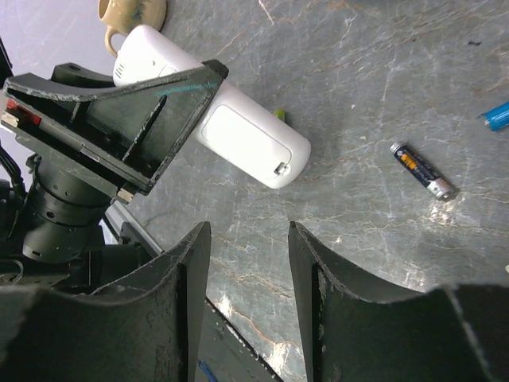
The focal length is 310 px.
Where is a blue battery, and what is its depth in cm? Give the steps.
Location: (497, 117)
Opposite edges: (494, 108), (503, 127)
Size in pixels = √((503 − 494)² + (127 − 108)²) = 21 px
Physical size ≈ 1.1 cm
Distance from the camera = focal length × physical size / size in pixels = 310 × 1.1 / 21 = 16.2 cm
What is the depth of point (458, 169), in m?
0.169
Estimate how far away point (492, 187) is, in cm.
15.6
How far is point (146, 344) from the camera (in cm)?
5.9
